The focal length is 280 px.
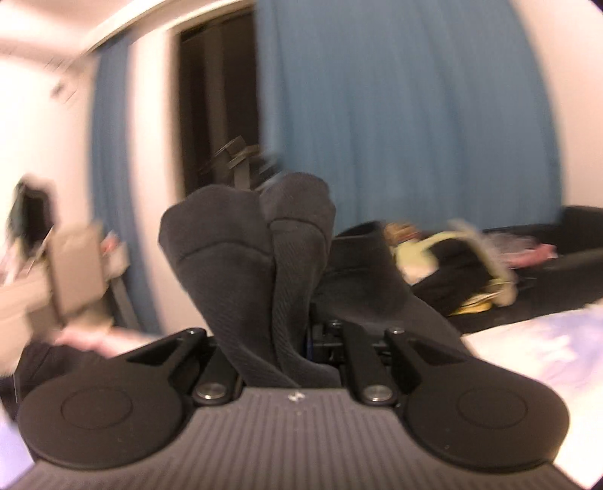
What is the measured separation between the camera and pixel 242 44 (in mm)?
1449

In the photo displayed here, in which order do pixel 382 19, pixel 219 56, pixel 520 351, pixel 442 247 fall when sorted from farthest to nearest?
pixel 219 56
pixel 382 19
pixel 442 247
pixel 520 351

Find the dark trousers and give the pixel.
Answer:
[260,271]

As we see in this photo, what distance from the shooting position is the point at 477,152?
3.832 feet

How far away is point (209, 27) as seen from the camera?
1474 mm

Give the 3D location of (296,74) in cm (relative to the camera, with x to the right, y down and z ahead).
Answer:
(-0.4, -88.5, 127.2)

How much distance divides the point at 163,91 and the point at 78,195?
0.944m

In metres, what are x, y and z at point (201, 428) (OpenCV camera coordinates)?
(-0.020, 0.038, 0.046)

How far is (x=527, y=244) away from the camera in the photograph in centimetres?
102.6

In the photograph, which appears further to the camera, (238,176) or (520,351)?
(238,176)

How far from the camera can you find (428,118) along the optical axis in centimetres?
119.4

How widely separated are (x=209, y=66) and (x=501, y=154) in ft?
6.042

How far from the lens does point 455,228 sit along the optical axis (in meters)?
1.049

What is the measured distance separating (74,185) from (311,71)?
1.729 metres

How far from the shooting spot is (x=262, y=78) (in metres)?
1.265

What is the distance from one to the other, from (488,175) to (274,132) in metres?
1.118

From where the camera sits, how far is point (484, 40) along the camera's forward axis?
0.998 metres
